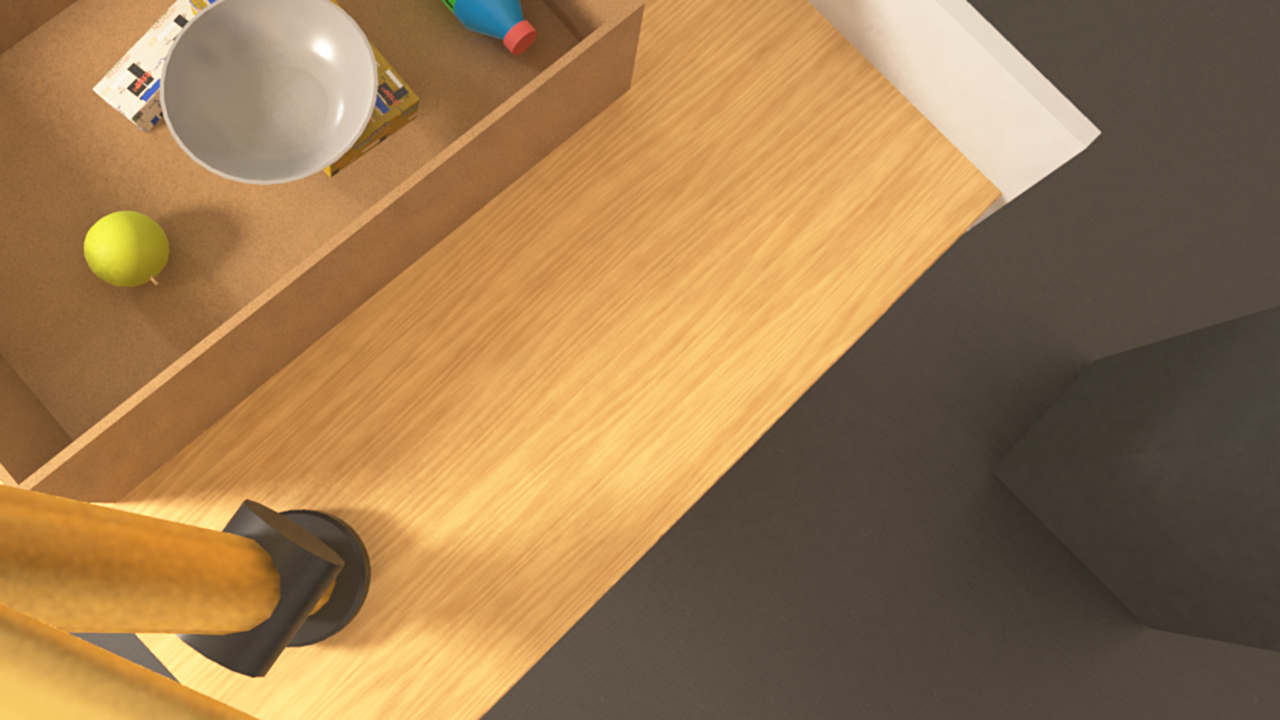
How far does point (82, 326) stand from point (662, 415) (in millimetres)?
524

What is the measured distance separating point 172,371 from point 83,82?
1.215 feet

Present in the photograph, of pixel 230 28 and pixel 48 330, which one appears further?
pixel 48 330

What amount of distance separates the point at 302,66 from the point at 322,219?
15.0cm

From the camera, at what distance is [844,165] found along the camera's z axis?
3.318 feet

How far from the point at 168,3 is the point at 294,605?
0.596 meters

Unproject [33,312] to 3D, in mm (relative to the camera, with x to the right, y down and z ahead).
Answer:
(-539, -42, 926)

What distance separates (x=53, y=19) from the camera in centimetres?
96.7

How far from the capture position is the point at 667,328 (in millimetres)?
973

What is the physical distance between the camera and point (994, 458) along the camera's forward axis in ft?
5.373

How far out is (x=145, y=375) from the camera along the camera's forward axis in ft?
3.035

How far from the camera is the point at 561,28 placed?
1.006 m

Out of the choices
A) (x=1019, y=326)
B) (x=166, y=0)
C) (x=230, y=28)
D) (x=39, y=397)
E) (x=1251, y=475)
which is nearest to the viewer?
(x=230, y=28)

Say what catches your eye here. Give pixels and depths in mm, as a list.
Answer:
- bowl (268, 88): 856 mm

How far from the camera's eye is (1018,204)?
5.595 feet

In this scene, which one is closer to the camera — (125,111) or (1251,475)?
(125,111)

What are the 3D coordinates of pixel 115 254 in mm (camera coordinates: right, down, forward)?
(-441, -89, 876)

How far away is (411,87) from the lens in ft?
3.231
